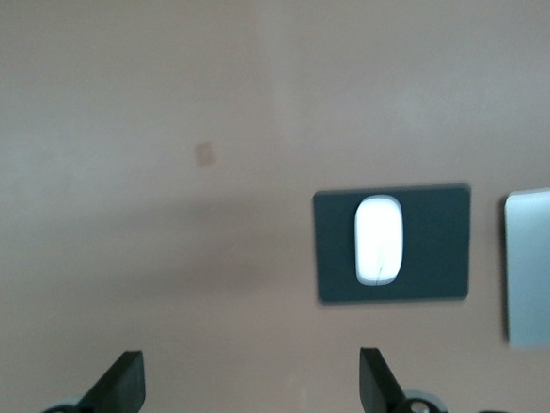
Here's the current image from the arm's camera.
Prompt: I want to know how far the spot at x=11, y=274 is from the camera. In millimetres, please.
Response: 540

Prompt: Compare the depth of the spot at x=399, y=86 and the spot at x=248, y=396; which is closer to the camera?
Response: spot at x=399, y=86

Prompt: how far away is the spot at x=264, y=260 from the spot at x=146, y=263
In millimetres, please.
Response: 172

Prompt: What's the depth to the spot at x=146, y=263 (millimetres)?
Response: 522

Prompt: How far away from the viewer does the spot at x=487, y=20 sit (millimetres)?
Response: 439

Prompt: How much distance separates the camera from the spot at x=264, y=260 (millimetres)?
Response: 508

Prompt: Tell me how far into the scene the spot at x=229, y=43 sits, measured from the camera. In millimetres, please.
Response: 465

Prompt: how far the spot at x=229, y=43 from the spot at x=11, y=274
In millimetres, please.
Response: 463

